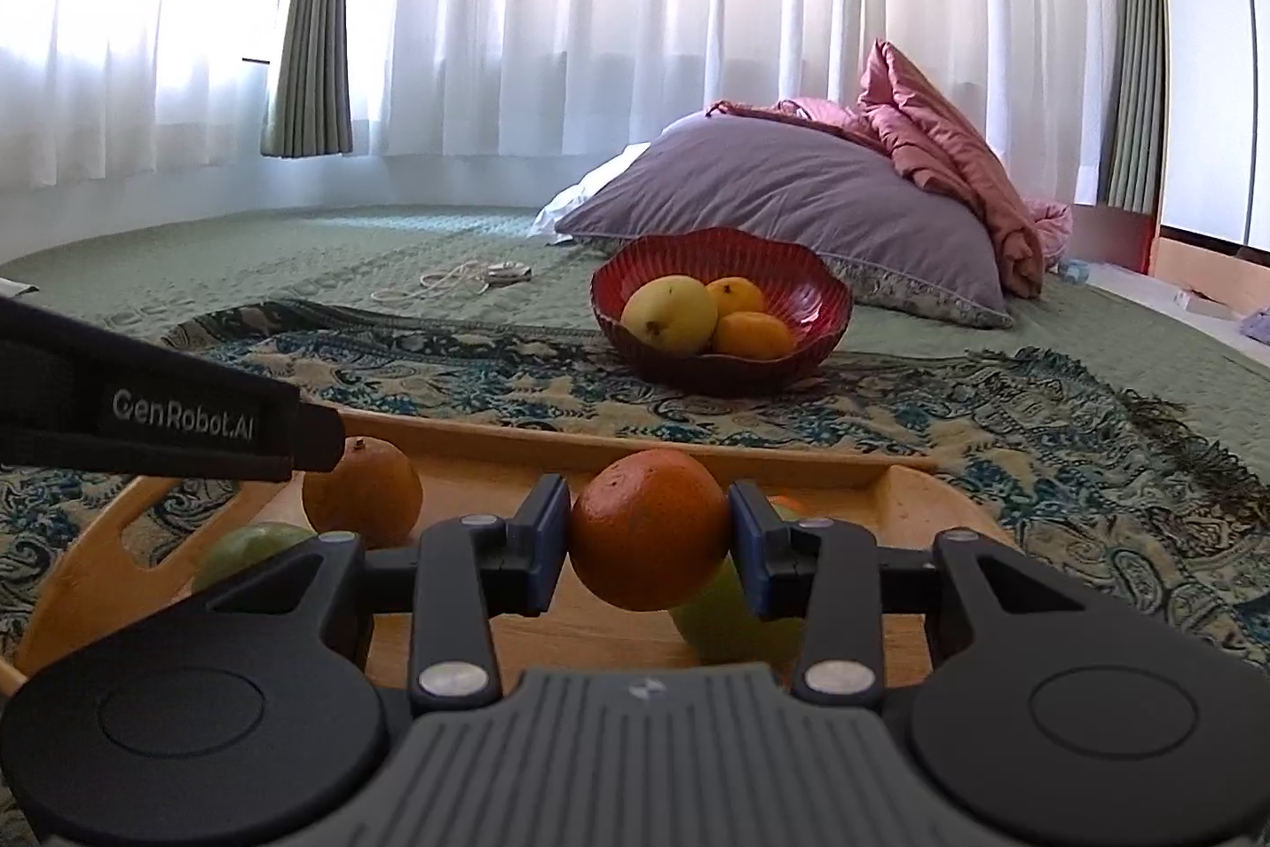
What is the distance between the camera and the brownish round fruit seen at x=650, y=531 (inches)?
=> Around 4.7 inches.
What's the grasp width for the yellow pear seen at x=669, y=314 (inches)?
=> Around 2.7 inches.
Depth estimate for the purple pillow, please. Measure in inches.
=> Around 32.0 inches.
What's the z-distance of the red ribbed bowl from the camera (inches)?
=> Around 22.3 inches.
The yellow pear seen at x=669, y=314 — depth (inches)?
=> Around 19.3 inches.
